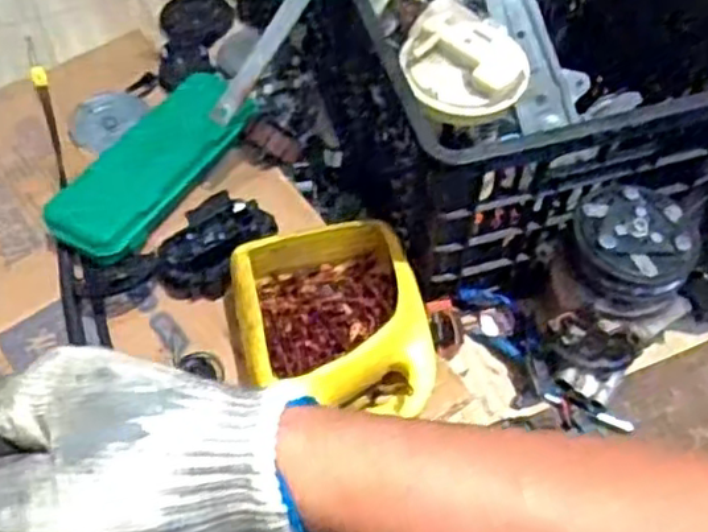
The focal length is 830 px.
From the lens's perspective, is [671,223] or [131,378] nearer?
[131,378]

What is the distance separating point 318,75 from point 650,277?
52.9 cm

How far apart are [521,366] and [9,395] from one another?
65.3 cm

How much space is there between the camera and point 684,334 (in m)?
0.91

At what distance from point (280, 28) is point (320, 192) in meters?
0.22

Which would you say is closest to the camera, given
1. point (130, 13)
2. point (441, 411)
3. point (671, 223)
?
point (671, 223)

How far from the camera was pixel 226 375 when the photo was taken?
871 mm

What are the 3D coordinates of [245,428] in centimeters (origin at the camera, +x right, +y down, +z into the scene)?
(-3.7, 5.5, 28.0)

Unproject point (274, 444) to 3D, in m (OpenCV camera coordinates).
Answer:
(-0.027, 0.060, 0.277)

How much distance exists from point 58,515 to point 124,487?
0.93 inches

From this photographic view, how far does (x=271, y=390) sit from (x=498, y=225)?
1.848 feet

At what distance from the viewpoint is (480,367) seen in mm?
892

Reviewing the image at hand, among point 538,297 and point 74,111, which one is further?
point 74,111

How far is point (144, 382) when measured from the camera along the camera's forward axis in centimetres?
28.4

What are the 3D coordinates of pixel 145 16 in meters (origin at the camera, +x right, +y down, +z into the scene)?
(-0.298, -0.357, 1.199)

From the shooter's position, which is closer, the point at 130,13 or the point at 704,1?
the point at 704,1

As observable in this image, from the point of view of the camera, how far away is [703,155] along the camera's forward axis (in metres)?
0.79

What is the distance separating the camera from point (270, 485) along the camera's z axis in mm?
273

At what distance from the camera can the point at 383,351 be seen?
79.9 centimetres

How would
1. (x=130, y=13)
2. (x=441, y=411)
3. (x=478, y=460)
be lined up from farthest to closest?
(x=130, y=13) > (x=441, y=411) > (x=478, y=460)

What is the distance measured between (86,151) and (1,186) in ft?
0.35

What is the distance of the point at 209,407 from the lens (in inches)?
11.16

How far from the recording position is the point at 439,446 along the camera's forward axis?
0.909 feet
